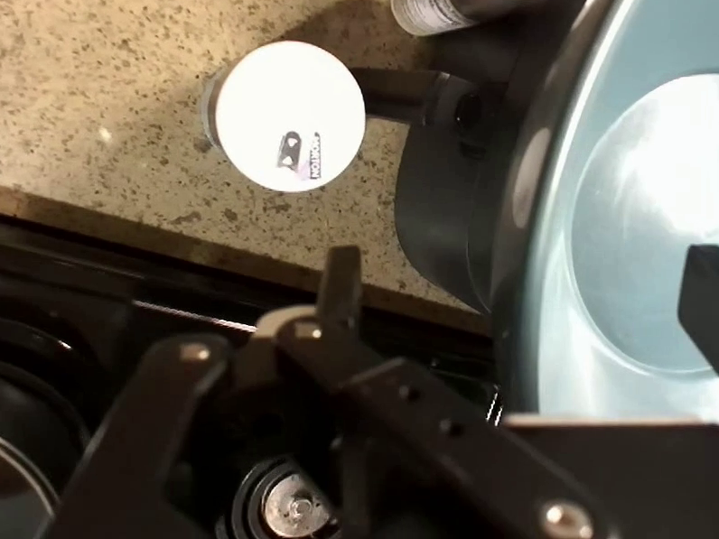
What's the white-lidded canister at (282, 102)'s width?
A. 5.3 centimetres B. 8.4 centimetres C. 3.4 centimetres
B. 8.4 centimetres
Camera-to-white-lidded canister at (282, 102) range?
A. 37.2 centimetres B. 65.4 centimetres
A. 37.2 centimetres
